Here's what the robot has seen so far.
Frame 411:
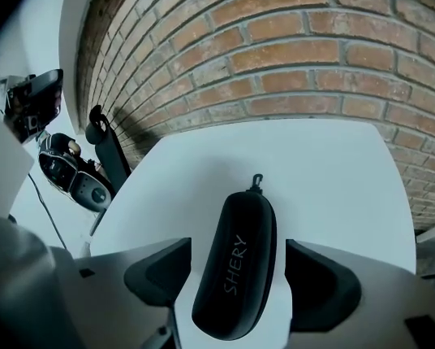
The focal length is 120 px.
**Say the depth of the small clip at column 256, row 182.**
About 8.4 in.

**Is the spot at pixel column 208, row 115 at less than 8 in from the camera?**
No.

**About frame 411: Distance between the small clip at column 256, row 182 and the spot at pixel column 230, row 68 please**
About 11.0 in.

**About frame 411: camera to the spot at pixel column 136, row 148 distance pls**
About 36.7 in.

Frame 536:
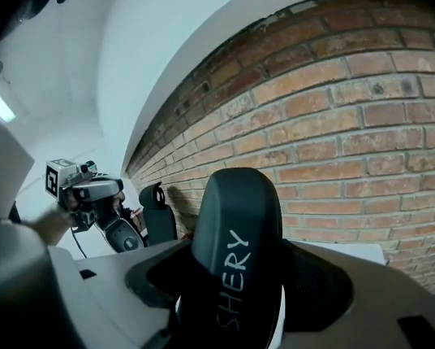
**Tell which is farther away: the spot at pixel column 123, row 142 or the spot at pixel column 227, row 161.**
The spot at pixel column 123, row 142.

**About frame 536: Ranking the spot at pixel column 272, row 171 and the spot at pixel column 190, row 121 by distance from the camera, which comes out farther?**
The spot at pixel column 190, row 121.

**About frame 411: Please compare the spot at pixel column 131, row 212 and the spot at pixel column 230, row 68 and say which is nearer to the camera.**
The spot at pixel column 230, row 68.

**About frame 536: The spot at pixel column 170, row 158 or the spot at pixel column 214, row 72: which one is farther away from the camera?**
The spot at pixel column 170, row 158.

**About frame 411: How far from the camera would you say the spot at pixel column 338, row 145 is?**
About 6.8 in.

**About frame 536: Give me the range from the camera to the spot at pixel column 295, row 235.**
About 14.8 in.

